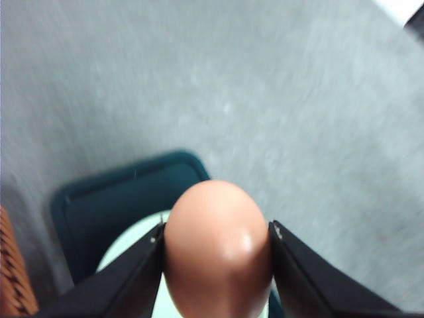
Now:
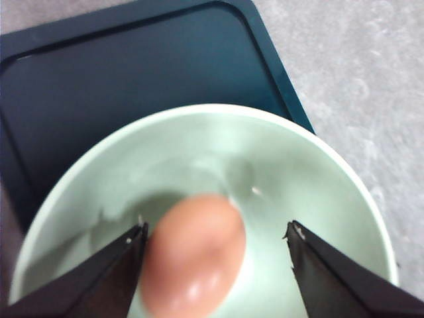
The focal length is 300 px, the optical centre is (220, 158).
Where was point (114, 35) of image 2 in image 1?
[127, 181]
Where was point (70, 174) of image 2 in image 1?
[116, 250]
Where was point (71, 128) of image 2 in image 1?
[104, 231]
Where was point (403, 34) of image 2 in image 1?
[283, 168]
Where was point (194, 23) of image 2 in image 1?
[168, 172]
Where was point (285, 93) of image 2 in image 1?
hidden
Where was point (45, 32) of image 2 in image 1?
[93, 182]
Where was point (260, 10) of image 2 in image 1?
[203, 162]
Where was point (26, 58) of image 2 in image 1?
[82, 196]
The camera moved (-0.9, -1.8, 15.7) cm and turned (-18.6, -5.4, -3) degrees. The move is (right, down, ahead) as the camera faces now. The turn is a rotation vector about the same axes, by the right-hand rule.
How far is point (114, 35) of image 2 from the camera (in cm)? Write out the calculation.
Same point in image 1: (127, 181)
Lens distortion: small
Corrected for the turn = (127, 181) rotated by (18.6, 5.4, 3) degrees = (157, 78)
Shift in x = 157 − 114 = 43 px
Pixels from centre = 157 − 220 = -63 px
Depth = (focal length × move right − pixels from centre × move ahead) ÷ shift = (300 × (-0.9) − (-63) × 15.7) ÷ 43 = (-270 − (-989.1)) ÷ 43 = 719.1 ÷ 43 = 16.7 cm
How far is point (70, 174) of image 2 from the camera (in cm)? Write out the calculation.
Same point in image 1: (116, 250)
Lens distortion: small
Corrected for the turn = (116, 250) rotated by (18.6, 5.4, 3) degrees = (149, 144)
Shift in x = 149 − 70 = 79 px
Pixels from centre = 149 − 220 = -71 px
Depth = (focal length × move right − pixels from centre × move ahead) ÷ shift = (300 × (-0.9) − (-71) × 15.7) ÷ 79 = (-270 − (-1114.7)) ÷ 79 = 844.7 ÷ 79 = 10.7 cm
